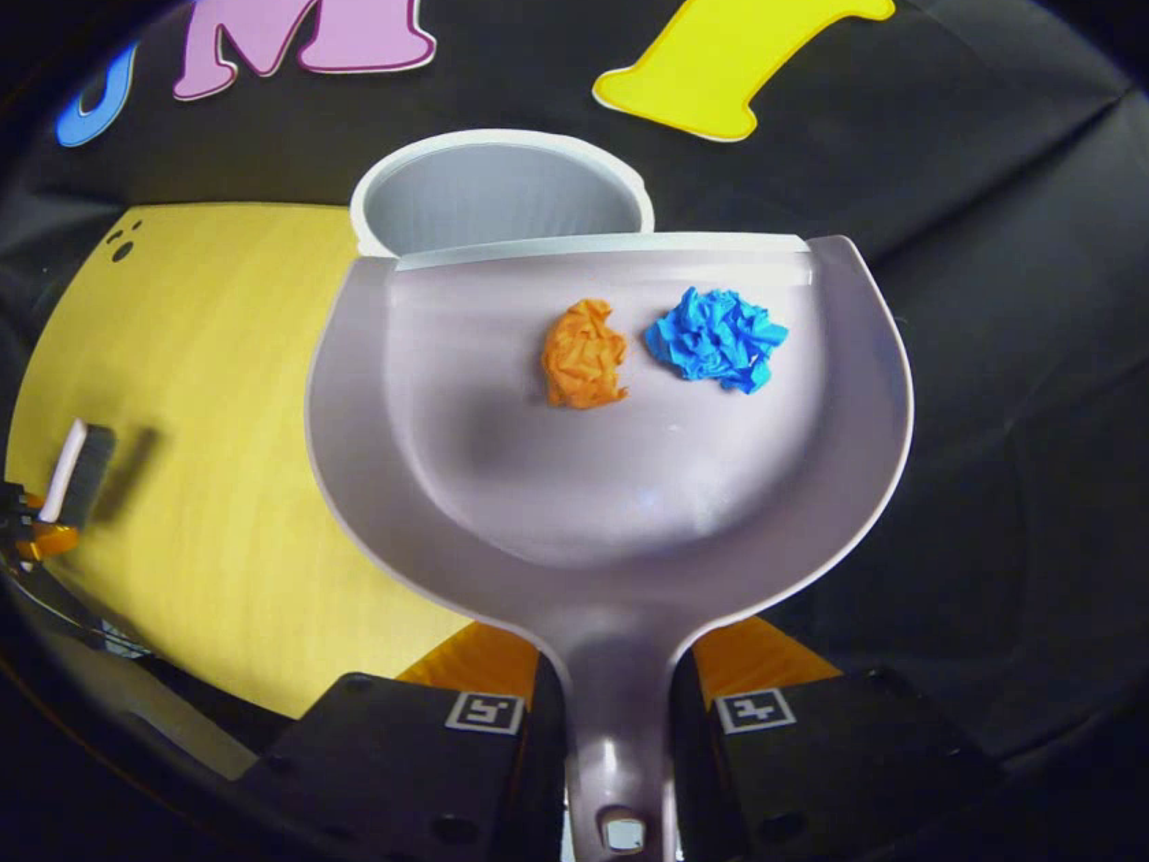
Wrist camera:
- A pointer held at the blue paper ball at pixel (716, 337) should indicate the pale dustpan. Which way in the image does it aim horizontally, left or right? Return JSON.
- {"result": "left"}
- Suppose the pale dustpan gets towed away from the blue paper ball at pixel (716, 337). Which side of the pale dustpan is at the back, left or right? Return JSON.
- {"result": "right"}
